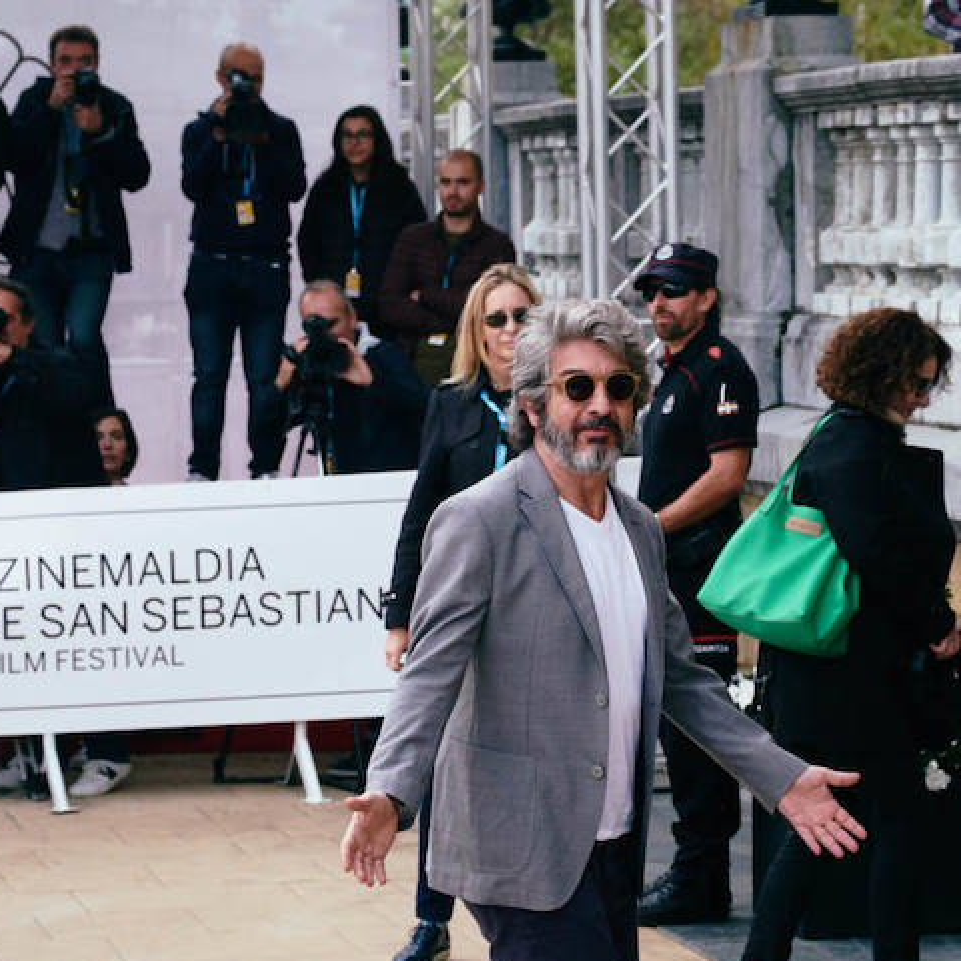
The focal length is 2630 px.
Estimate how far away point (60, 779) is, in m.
10.12
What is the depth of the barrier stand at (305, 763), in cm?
1032.0
